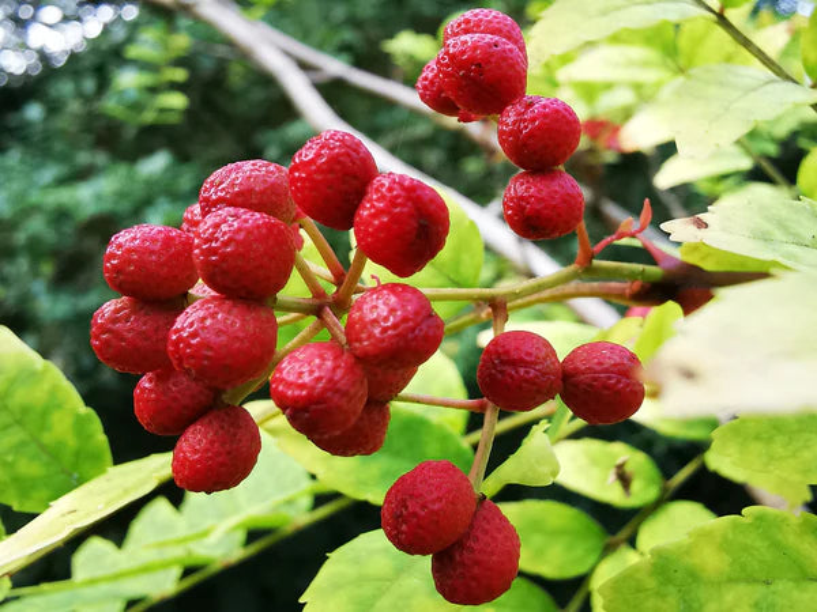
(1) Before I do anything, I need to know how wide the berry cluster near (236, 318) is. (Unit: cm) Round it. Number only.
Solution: 2
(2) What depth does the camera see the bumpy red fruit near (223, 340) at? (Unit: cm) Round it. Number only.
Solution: 5
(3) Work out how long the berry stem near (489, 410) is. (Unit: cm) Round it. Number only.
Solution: 1
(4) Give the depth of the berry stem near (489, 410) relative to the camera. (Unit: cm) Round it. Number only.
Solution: 6
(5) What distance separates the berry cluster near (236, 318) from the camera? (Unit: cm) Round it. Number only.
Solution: 5
